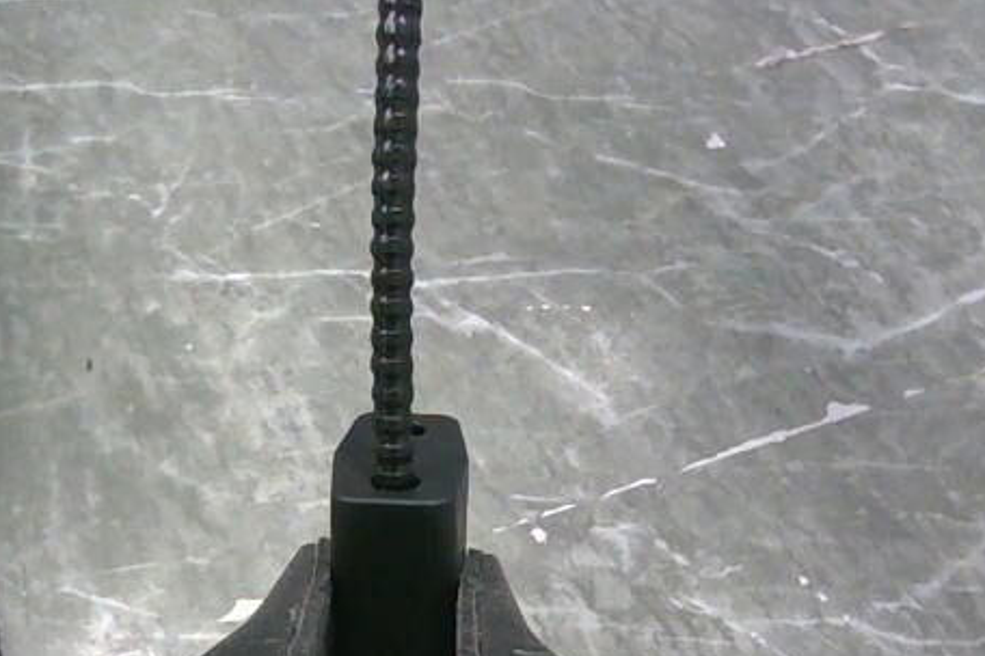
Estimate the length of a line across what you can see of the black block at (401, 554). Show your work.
Real size: about 1.7 cm
Endpoints: (333, 554), (463, 554)
Size in the image = 463 - 333 = 130 px
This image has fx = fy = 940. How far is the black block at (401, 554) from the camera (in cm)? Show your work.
Distance = focal length * real size / size in the image = 940 * 1.7 / 130 = 12.3 cm
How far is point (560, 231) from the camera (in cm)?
51.4
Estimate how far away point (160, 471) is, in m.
0.467
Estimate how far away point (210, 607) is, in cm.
43.7
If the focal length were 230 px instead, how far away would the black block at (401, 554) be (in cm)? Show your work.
Distance = focal length * real size / size in the image = 230 * 1.7 / 130 = 3.0 cm
